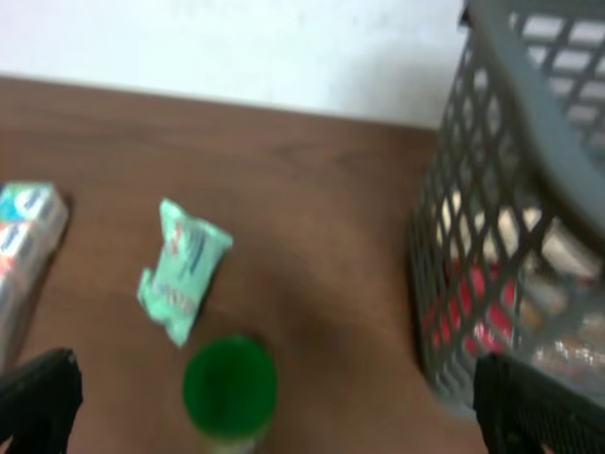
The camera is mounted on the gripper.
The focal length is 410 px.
the green-lidded jar at pixel 231,380 in-plane gripper correction (cm; use signs: + is left and up) = [+3.0, -14.7]
the mint-green sachet at pixel 173,288 horizontal side vs hand = left
range to the mint-green sachet at pixel 173,288 (cm) = 37.1
